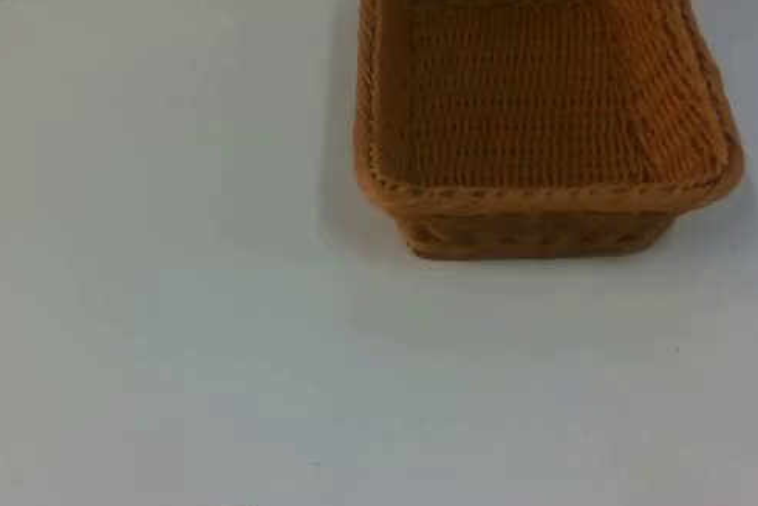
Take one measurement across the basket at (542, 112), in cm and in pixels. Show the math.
Actual size ≈ 20.7 cm
Edges: (358, 91), (723, 91)
Size in pixels = 723 - 358 = 365 px
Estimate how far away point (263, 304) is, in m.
0.551
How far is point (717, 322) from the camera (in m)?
0.512
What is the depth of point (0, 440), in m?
0.504
